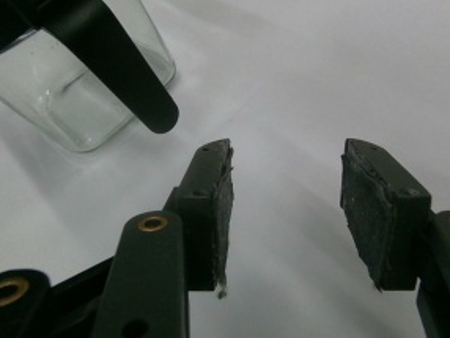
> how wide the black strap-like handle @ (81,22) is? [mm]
16
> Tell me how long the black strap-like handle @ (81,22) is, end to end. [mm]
55
